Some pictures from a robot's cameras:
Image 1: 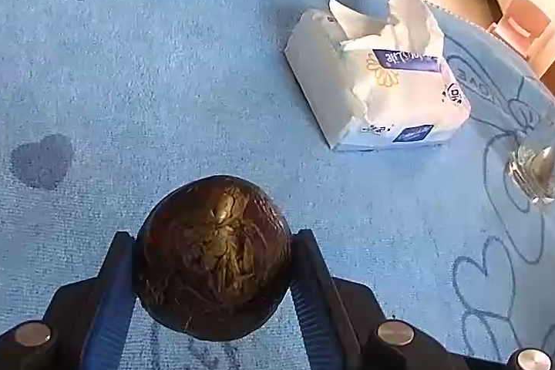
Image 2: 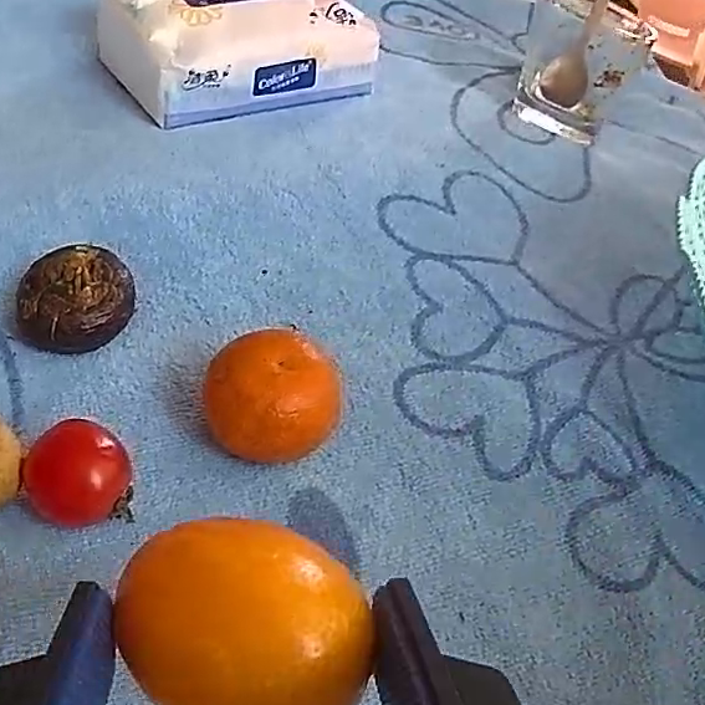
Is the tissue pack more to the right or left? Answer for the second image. left
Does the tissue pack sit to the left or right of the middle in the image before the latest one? right
